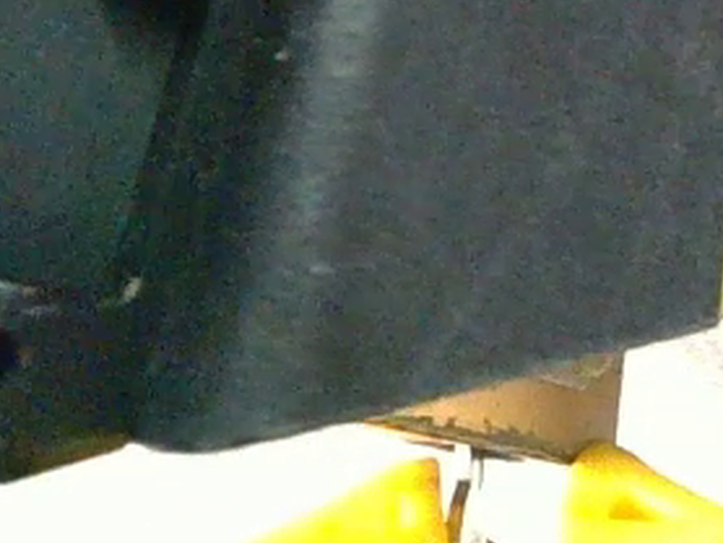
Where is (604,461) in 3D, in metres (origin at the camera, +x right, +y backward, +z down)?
(0.021, -0.090, 0.017)

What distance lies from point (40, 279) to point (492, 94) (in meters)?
0.025

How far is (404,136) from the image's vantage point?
0.053 meters

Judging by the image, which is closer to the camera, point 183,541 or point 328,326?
point 328,326

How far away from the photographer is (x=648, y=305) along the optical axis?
0.065 meters

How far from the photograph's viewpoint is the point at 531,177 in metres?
0.059

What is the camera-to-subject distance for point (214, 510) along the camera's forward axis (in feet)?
0.515

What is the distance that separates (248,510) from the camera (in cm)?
15.6

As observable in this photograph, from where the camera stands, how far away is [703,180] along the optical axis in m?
0.067

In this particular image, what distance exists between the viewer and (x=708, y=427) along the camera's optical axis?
5.68 inches

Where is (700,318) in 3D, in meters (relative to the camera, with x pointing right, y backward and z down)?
(0.023, -0.068, 0.003)

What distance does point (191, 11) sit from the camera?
2.07 inches

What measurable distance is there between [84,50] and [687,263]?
1.59 inches

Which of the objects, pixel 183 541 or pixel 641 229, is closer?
pixel 641 229

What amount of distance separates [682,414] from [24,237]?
0.381 ft

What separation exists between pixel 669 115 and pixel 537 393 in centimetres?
3.2

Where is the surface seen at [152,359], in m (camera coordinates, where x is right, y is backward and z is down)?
(-0.010, -0.053, 0.004)

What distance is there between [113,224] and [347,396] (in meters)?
0.014

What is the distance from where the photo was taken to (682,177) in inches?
2.60
